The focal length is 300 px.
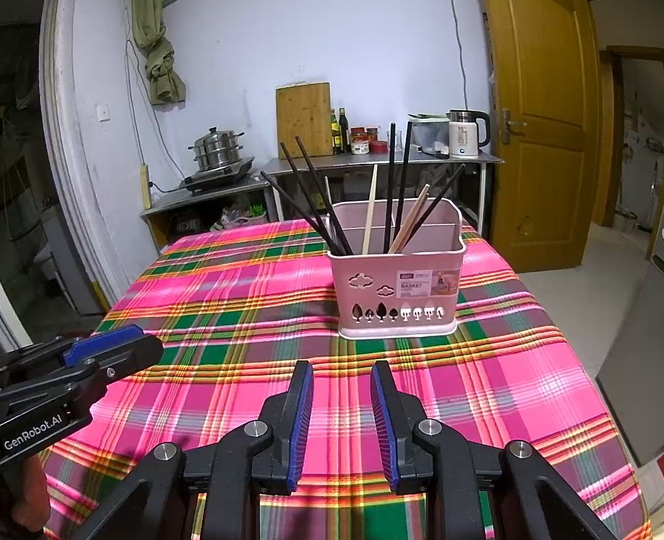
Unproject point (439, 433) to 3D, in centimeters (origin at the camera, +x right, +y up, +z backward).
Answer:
(3.0, -4.5, -7.1)

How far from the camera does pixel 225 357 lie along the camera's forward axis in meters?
0.357

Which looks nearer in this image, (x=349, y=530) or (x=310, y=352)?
(x=349, y=530)

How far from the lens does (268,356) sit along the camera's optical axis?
0.350 meters

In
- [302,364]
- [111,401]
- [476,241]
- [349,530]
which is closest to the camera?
[302,364]

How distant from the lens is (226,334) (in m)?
0.396

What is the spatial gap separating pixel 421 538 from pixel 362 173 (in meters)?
1.687

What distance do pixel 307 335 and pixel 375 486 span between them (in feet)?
0.690

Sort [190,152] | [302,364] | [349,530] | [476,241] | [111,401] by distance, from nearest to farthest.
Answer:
[302,364]
[349,530]
[111,401]
[476,241]
[190,152]

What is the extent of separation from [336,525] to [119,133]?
1.703 m

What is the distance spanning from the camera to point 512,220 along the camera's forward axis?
1.474 meters

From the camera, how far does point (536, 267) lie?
1.626 m

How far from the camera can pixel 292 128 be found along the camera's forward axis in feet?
5.258

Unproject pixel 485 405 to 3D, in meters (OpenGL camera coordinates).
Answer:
(0.152, -0.131, -0.248)

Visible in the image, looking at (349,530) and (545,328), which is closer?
(349,530)

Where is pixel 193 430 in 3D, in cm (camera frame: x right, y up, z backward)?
(-14.9, -16.6, -26.2)

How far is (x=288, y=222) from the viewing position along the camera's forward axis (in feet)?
2.483

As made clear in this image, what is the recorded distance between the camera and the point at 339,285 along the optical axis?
33.3 cm

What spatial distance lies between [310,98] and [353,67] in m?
0.312

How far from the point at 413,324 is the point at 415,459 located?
0.957ft

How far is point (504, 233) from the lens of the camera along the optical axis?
1519 mm

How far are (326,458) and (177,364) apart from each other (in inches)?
9.53

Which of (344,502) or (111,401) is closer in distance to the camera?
(344,502)
